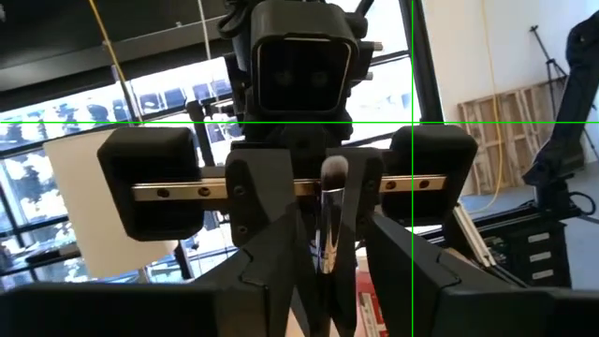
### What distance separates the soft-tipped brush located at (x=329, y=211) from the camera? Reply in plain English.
I'd estimate 10.8 cm.

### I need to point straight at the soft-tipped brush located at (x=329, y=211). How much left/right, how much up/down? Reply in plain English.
It needs 0.0 cm left and 0.5 cm up.

